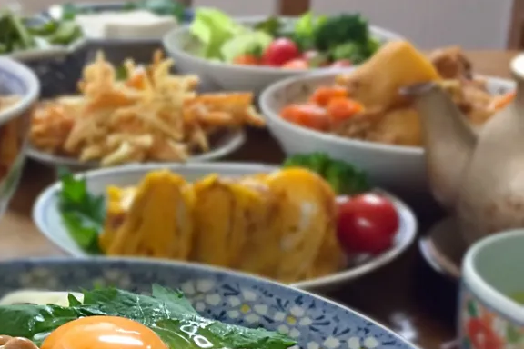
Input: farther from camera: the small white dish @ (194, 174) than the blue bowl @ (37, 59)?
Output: no
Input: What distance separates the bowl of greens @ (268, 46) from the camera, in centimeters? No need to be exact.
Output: 107 cm
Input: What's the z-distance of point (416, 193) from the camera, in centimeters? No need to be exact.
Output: 83 cm
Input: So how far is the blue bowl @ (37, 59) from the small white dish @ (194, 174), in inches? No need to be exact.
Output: 7 in
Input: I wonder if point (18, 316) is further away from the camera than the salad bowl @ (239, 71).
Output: no
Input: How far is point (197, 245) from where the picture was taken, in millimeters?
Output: 741 mm
